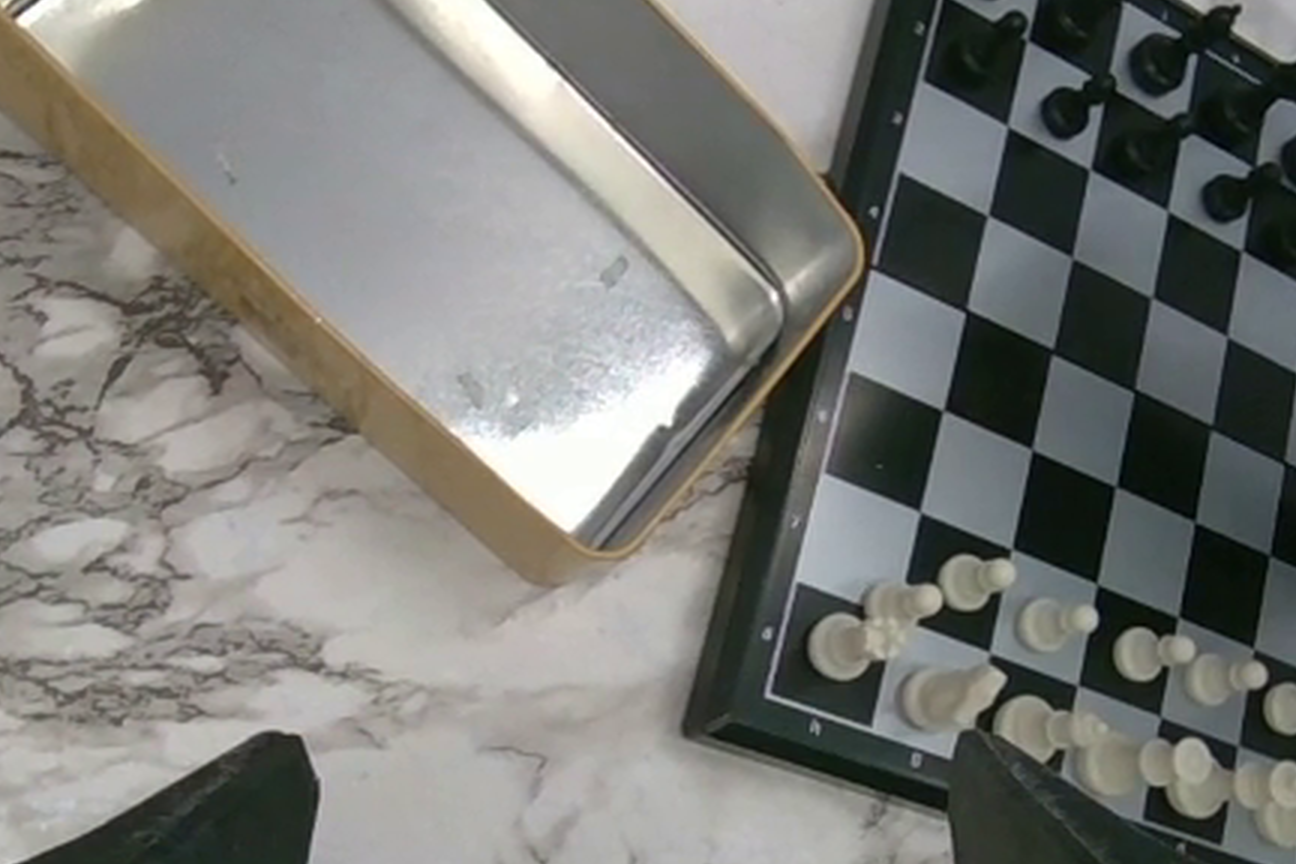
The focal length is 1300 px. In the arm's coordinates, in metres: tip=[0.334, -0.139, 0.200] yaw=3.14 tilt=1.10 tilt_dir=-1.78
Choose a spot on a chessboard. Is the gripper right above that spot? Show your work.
Chessboard: pixel (1105, 400)
Where the gripper would land: (378, 809)
Offset right in the picture ~ 0.211 m
Offset up in the picture ~ 0.124 m
Picture right, in the arm's axes = (cos(yaw), sin(yaw)) = (cos(3.14), sin(3.14)) = (-1.000, 0.002)
Picture up, in the arm's axes = (-sin(yaw), cos(yaw)) = (-0.002, -1.000)
Move = offset right * picture right + offset up * picture up = 0.211 * (-1.000, 0.002) + 0.124 * (-0.002, -1.000) = (-0.211, -0.124) m
New position = tip + move = (0.334, -0.139) + (-0.211, -0.124) = (0.123, -0.263) m
Distance to move = sqrt((-0.211)**2 + (-0.124)**2) = 0.245 m
Lined up (within 0.02 m)? 0.245 >= 0.02, so no
